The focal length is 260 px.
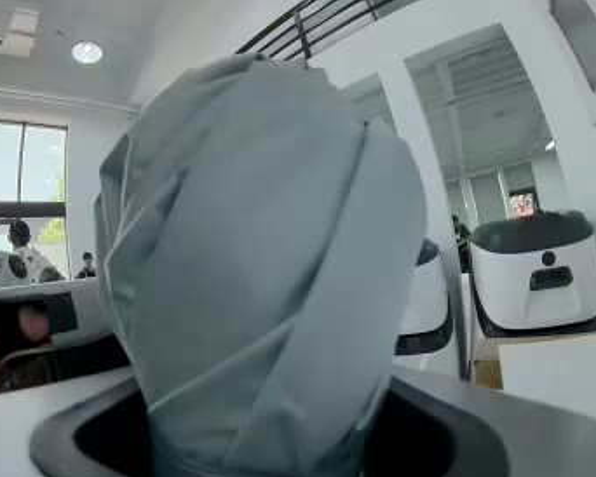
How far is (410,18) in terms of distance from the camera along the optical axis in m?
1.562

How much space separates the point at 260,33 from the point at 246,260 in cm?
339.8

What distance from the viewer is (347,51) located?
187.0cm

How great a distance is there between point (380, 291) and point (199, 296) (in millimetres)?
49

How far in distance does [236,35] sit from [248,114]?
3.829 m

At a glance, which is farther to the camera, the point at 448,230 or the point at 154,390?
the point at 448,230

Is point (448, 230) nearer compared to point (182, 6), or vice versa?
point (448, 230)

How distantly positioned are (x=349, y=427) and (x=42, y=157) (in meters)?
5.642

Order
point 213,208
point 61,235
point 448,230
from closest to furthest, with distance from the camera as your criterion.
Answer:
point 213,208
point 448,230
point 61,235

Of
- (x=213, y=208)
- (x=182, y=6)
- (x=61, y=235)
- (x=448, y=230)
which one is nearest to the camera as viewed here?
(x=213, y=208)

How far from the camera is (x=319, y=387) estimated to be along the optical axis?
6.5cm

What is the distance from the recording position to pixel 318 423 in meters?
0.065

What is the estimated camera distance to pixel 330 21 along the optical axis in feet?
6.859

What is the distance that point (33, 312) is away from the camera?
0.078 m

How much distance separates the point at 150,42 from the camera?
343.1cm

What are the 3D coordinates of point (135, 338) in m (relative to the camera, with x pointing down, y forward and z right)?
(0.029, 0.064, -0.046)

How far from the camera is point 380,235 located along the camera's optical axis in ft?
0.239

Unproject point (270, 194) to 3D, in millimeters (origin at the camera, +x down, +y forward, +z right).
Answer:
(-11, 65, -7)

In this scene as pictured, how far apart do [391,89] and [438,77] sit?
977 mm

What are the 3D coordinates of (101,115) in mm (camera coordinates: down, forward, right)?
(-2370, 3926, -3744)

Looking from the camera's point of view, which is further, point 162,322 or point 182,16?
point 182,16

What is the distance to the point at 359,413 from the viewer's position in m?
0.071

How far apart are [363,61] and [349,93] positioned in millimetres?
279
